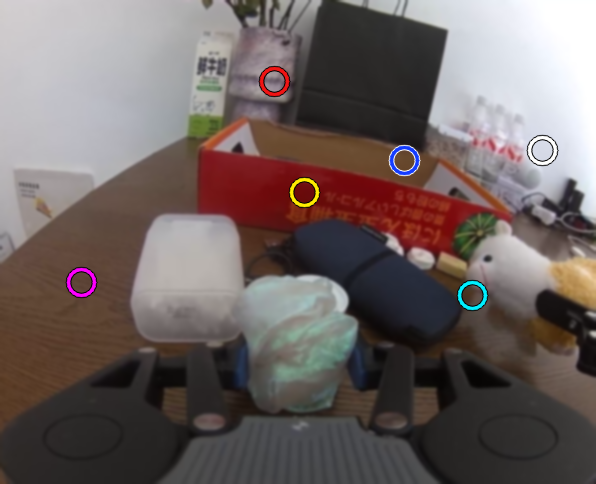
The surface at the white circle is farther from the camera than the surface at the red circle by 0.106 m.
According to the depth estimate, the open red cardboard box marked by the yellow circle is 0.267 m from the camera.
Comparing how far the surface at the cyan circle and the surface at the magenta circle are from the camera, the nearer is the surface at the magenta circle.
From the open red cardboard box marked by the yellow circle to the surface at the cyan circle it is 0.180 m.
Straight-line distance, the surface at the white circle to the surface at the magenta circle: 0.961 m.
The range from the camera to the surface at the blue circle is 0.463 m.
